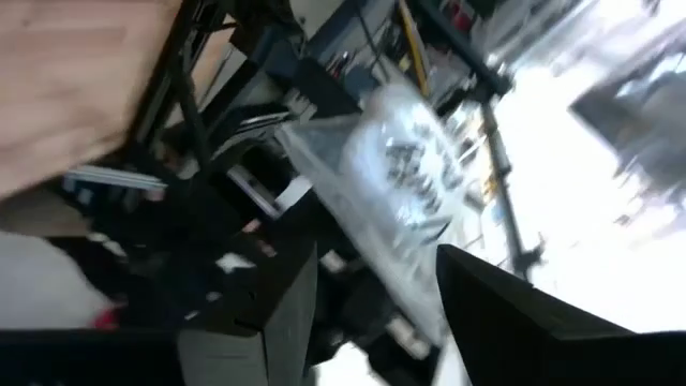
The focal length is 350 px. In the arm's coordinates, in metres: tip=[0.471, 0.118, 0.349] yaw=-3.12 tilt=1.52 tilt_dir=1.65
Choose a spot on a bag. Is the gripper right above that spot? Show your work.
Bag: at (402, 182)
Spot straight below the gripper: above the image
Gap right in the image: about 0.020 m
Gap up in the image: about -0.026 m
Image right, in the arm's axes = (cos(yaw), sin(yaw)) = (cos(-3.12), sin(-3.12)) = (-1.000, -0.022)
Image up, in the arm's axes = (-sin(yaw), cos(yaw)) = (0.022, -1.000)
Move = gap right * image right + gap up * image up = 0.020 * (-1.000, -0.022) + (-0.026) * (0.022, -1.000) = (-0.021, 0.026) m
Target = tip + move = (0.471, 0.118) + (-0.021, 0.026) = (0.450, 0.144) m
Length of the move = sqrt((-0.021)^2 + 0.026^2) = 0.033 m
Lined up (within 0.02 m)? 0.033 >= 0.02, so no
